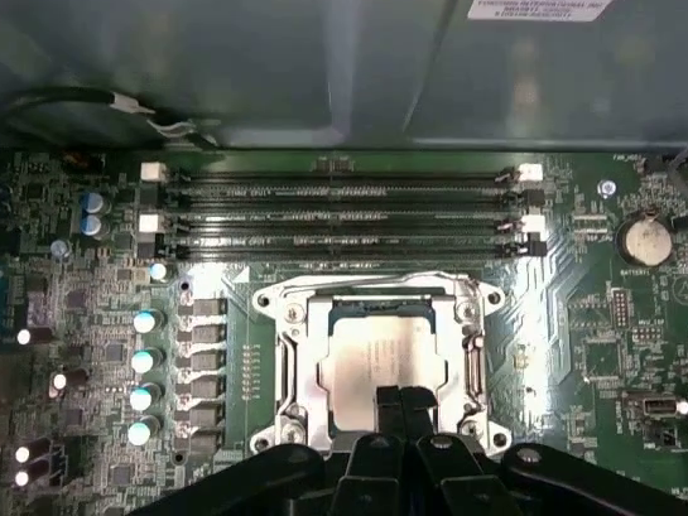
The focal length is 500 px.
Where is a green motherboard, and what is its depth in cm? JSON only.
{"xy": [606, 370], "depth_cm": 20.7}
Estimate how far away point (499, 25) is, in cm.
11.9
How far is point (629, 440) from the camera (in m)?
0.203
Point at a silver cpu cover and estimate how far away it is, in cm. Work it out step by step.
Pixel: (354, 333)
Edges: (275, 361), (484, 362)
Size in the image = sqrt((484 - 275)**2 + (362 - 361)**2) = 209 px
Physical size ~ 8.3 cm
Distance from the camera = focal length * physical size / size in the image = 500 * 8.3 / 209 = 19.9 cm
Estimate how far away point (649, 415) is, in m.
0.192
